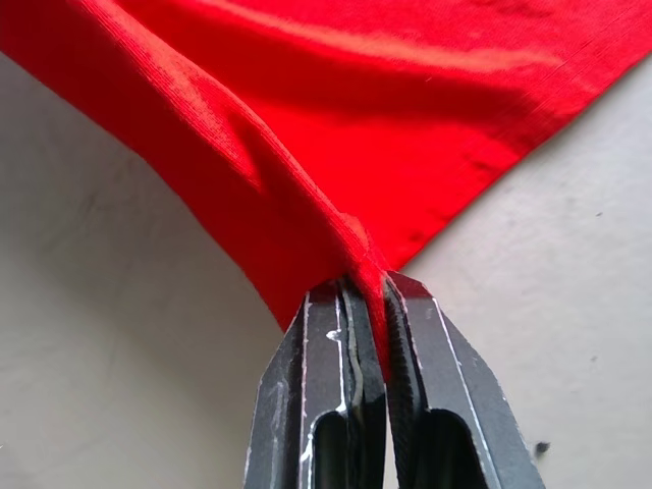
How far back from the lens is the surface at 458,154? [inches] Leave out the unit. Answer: 5
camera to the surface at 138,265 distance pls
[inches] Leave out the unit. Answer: 6
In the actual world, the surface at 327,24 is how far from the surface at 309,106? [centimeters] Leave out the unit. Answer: 3
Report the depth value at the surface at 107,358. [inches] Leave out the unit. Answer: 5
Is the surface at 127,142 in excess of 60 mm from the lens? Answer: yep
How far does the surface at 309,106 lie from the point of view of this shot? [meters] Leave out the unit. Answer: 0.14
